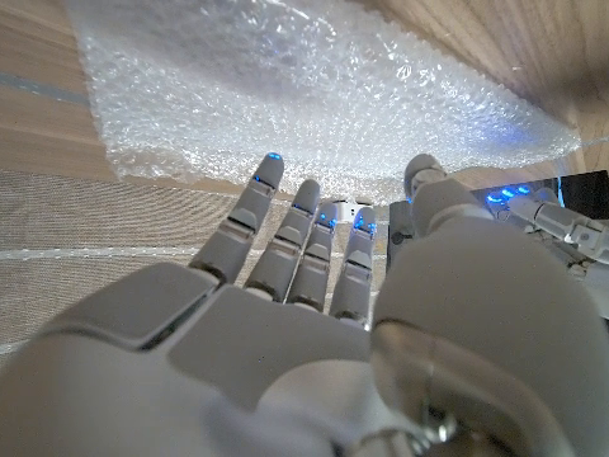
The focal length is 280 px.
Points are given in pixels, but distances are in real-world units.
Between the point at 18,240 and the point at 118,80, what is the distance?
335 millimetres

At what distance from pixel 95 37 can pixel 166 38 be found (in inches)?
1.36

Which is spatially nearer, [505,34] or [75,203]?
[505,34]

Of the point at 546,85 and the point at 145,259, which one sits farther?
the point at 145,259

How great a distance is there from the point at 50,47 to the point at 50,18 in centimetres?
2.6

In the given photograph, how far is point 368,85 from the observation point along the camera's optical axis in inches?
6.90

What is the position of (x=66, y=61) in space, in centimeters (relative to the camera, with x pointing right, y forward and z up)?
(-13.1, 17.2, 8.6)

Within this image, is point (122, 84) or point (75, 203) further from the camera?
point (75, 203)

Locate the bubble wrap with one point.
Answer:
[296, 88]

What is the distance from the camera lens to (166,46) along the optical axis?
153mm

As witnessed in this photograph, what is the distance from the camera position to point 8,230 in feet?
1.250

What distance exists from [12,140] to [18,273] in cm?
18.2

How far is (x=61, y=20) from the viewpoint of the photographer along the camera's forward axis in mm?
143

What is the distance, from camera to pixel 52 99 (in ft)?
0.707

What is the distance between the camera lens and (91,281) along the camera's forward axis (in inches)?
16.94

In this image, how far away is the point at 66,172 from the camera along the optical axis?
391mm

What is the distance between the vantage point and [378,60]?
0.513 feet

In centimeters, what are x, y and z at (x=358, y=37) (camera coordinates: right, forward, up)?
(2.8, 14.2, 8.8)
